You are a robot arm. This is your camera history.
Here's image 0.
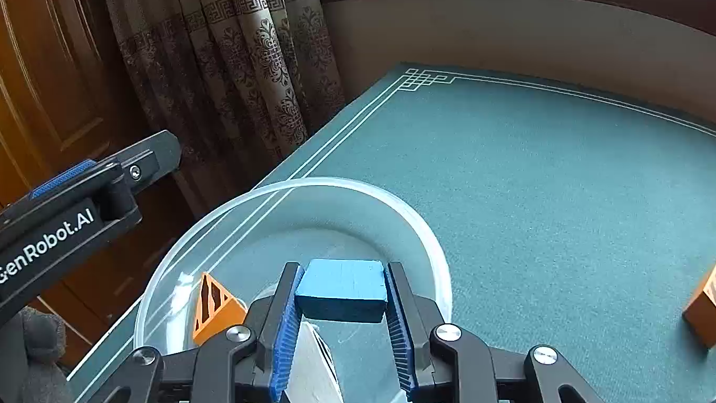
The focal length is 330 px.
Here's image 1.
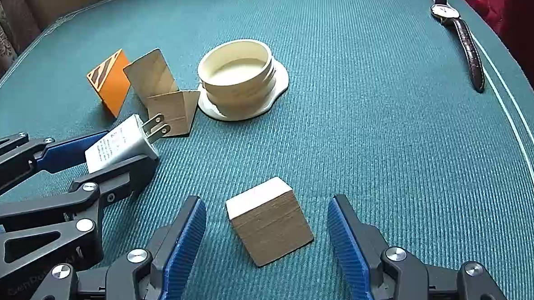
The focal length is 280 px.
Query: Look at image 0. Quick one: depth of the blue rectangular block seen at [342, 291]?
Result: about 0.104 m
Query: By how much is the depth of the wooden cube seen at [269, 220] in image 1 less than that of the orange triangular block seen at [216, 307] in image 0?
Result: 0.084 m
